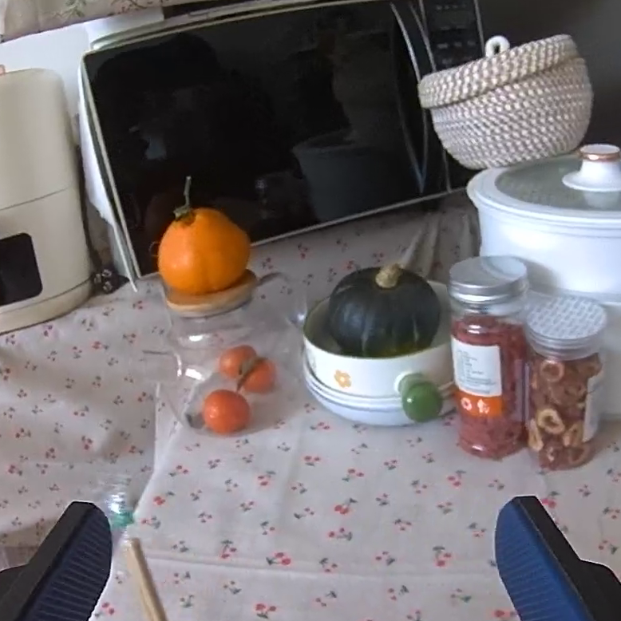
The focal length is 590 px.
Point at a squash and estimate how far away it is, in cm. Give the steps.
Pixel: (206, 251)
Endpoints: (186, 294), (221, 213)
Size in pixels = √((221 − 186)² + (294 − 213)²) = 88 px
Physical size ≈ 7.6 cm
Distance from the camera = focal length × physical size / size in pixels = 590 × 7.6 / 88 = 51.0 cm
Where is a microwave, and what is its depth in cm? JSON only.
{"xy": [286, 107], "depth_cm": 60.1}
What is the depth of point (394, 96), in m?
0.638
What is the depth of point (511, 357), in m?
0.407
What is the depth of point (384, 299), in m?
0.506
